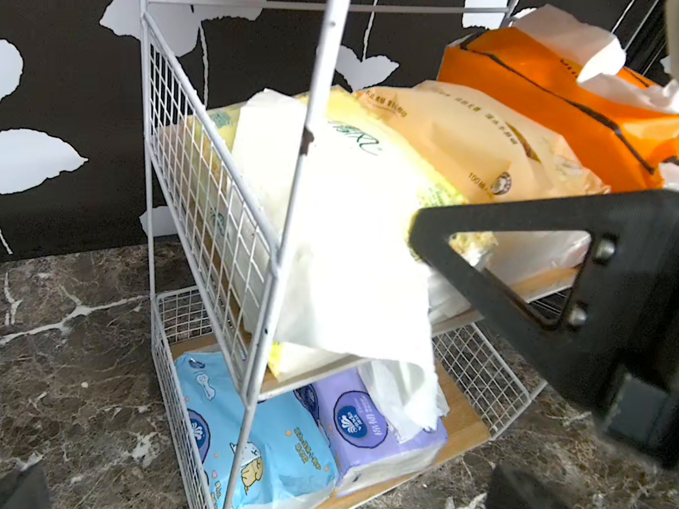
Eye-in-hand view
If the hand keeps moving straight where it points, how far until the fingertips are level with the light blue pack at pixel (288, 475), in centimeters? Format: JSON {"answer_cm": 16.1}
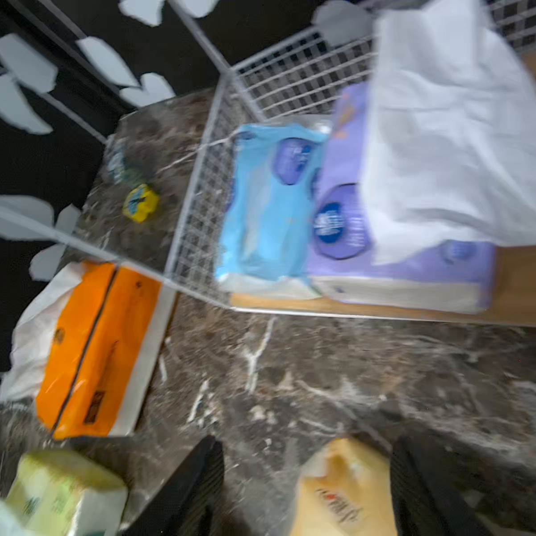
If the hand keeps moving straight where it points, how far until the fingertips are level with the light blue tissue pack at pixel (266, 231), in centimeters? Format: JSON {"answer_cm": 15.7}
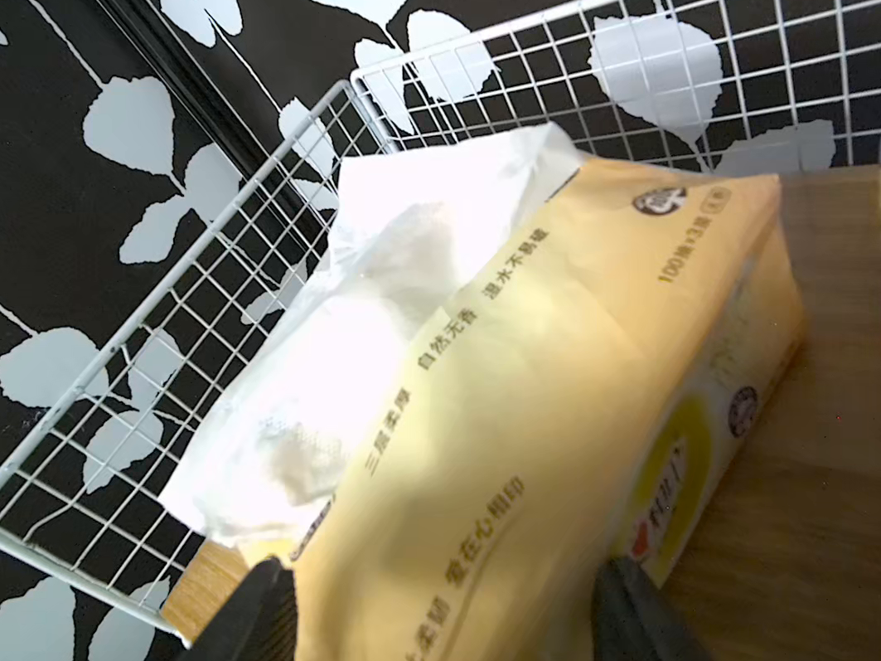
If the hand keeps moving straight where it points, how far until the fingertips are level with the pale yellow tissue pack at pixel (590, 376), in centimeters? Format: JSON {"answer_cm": 1.8}
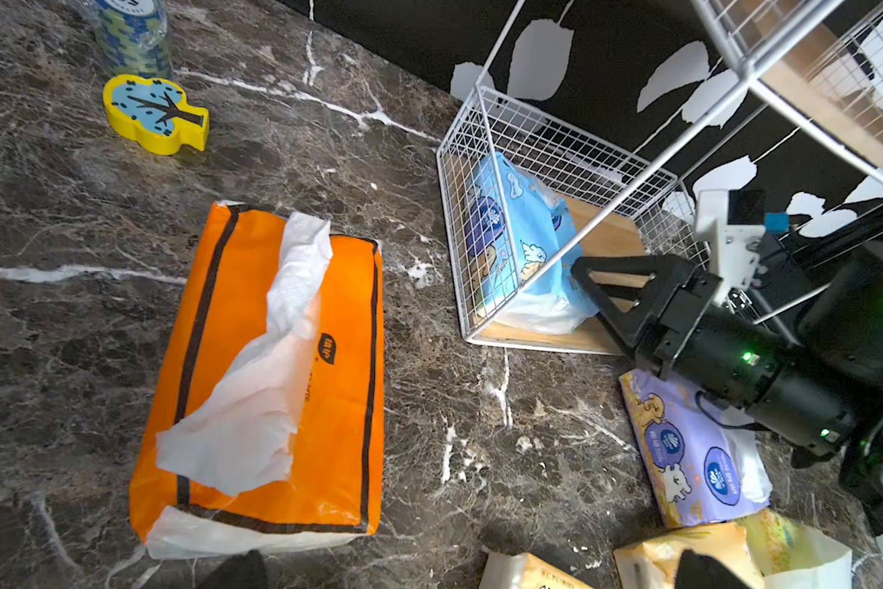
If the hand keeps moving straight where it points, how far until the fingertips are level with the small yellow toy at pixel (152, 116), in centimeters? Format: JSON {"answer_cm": 23.7}
